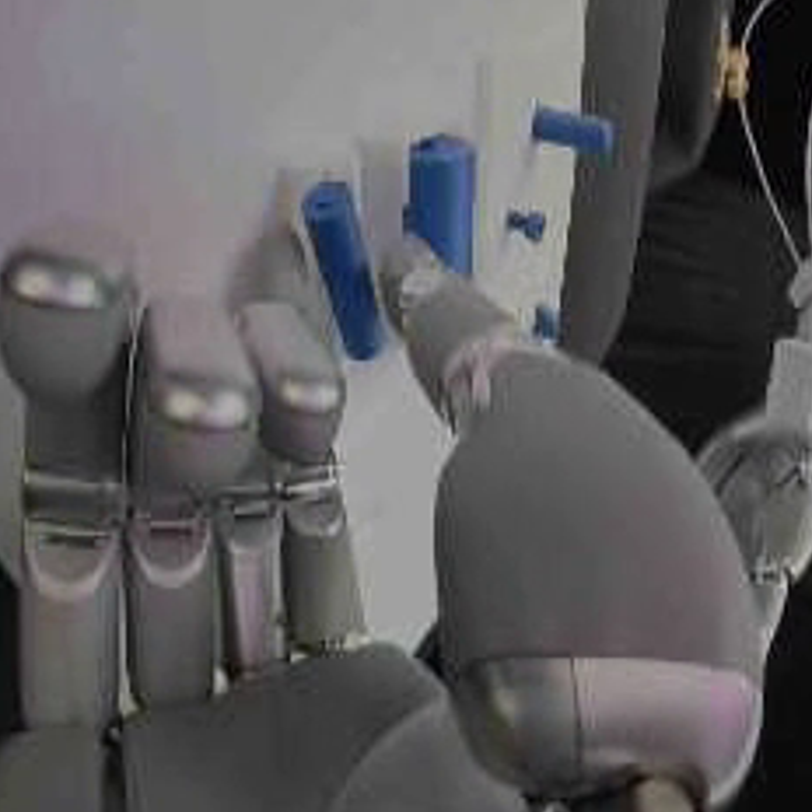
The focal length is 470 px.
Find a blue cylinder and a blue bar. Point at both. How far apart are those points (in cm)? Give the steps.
Blue cylinder: pixel (442, 169), depth ≈ 14.2 cm
Blue bar: pixel (593, 134), depth ≈ 20.4 cm
Difference across the image ≈ 9.9 cm
Depth difference = 20.4 − 14.2 = 6.2 cm
Distance = √(difference across the image² + depth difference²) = √(9.9² + 6.2²) = 11.7 cm
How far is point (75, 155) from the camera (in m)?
0.087
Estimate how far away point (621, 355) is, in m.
1.336
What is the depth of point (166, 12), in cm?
9.1
